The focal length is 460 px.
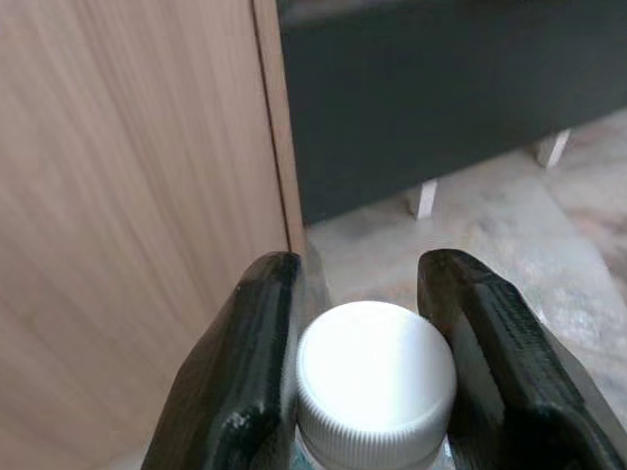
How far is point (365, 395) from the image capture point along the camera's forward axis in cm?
7.2

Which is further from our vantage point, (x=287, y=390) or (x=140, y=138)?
(x=140, y=138)

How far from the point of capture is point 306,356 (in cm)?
7.8

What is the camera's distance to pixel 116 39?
0.966 feet

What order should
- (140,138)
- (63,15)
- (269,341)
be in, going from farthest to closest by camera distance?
(140,138) > (63,15) > (269,341)

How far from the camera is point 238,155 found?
39.7cm

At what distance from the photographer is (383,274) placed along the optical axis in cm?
95.1

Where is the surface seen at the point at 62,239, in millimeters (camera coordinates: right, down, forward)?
(-203, 3, 375)

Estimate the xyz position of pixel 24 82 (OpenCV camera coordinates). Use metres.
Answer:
(-0.179, -0.095, 0.287)

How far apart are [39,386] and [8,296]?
142 millimetres

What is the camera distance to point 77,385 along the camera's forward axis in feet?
1.661

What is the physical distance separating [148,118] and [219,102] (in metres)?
0.054

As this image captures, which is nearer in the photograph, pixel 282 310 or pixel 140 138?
pixel 282 310

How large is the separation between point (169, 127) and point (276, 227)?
0.162 metres

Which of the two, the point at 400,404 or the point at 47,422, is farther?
the point at 47,422

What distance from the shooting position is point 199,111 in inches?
13.95

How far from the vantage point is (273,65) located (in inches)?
13.97

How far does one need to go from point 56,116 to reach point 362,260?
73.5 cm

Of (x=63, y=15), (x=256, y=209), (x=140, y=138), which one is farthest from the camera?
(x=256, y=209)

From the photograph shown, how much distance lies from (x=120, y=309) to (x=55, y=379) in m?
0.113

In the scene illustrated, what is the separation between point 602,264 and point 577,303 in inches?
5.25

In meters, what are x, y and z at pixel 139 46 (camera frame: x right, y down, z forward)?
(-0.115, -0.125, 0.303)

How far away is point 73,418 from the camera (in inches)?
21.34
